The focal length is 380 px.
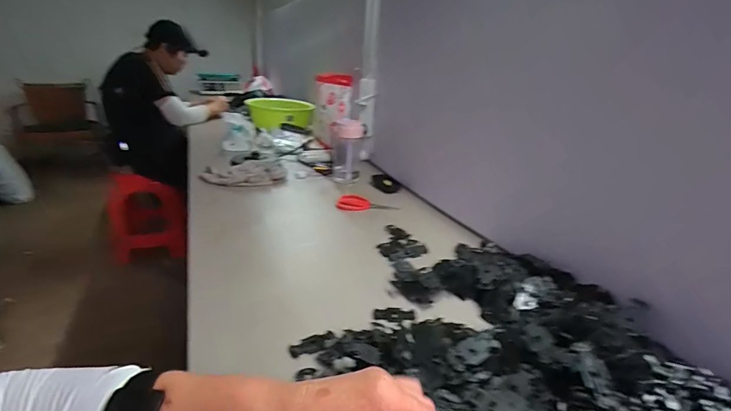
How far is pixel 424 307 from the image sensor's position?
1.934ft

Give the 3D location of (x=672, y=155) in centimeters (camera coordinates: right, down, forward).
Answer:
(77.9, -12.8, 96.7)

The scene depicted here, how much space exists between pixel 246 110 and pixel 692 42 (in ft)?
4.988

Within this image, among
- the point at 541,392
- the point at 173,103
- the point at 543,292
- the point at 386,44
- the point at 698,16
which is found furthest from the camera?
the point at 173,103

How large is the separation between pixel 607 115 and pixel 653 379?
0.758m

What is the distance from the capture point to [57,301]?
1.822 m

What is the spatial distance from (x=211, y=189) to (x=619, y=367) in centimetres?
95.4

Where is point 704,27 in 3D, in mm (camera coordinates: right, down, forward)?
(747, -392, 841)

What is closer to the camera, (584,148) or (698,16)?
(698,16)

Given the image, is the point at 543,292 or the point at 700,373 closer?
the point at 700,373

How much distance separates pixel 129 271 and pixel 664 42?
2198mm

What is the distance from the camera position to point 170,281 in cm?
182.0

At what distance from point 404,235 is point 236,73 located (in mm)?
2106

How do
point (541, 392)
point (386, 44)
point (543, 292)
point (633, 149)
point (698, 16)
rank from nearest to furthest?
point (541, 392)
point (543, 292)
point (698, 16)
point (633, 149)
point (386, 44)

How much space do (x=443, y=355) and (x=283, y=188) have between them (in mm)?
708

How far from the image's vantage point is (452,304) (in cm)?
59.7

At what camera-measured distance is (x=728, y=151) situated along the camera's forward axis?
92.5 cm

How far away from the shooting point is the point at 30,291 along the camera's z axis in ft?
5.922

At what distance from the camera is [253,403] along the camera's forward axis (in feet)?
0.829

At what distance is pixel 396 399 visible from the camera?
0.257m

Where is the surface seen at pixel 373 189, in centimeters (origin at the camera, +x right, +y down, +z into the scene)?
(2.2, -4.6, 107.7)

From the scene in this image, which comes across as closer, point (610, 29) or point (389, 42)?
point (610, 29)

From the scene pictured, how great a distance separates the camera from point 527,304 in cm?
56.3
